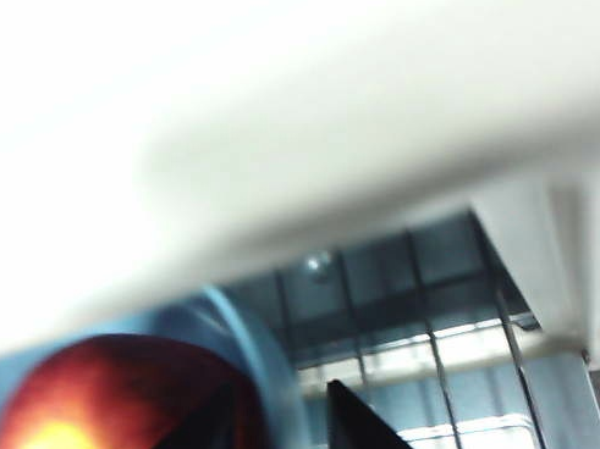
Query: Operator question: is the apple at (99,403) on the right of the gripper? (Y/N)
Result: N
